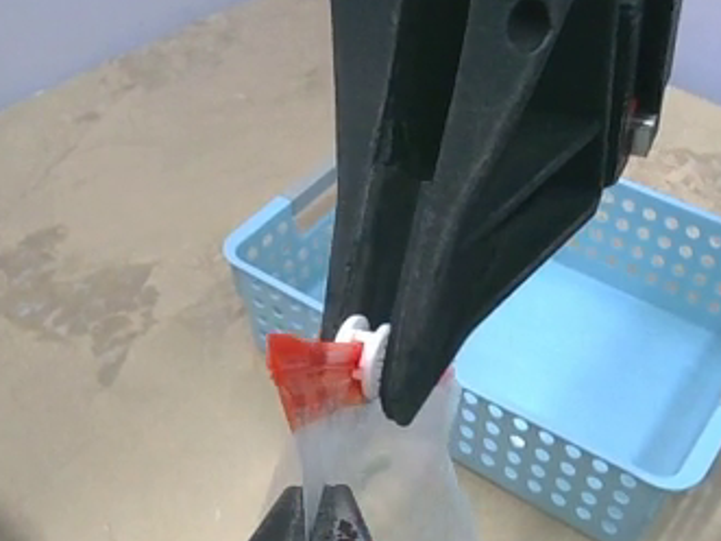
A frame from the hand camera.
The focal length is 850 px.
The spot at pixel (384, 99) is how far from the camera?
About 16.6cm.
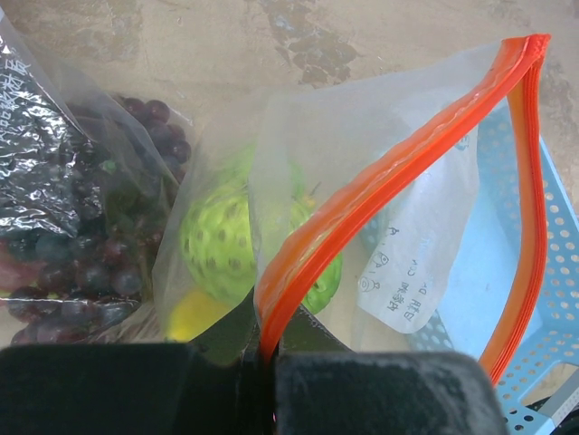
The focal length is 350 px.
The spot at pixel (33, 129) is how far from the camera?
About 16.9cm.
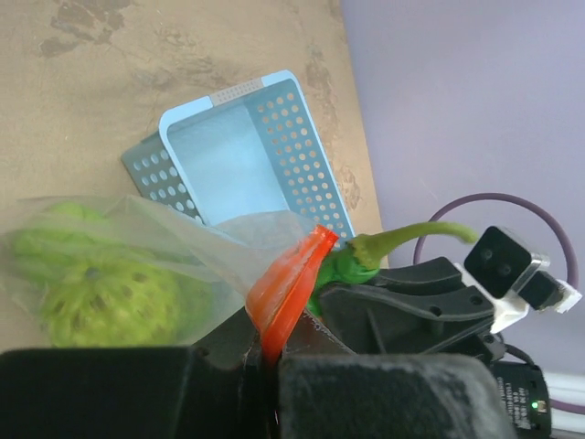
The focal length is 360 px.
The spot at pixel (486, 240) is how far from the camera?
About 26.0cm.
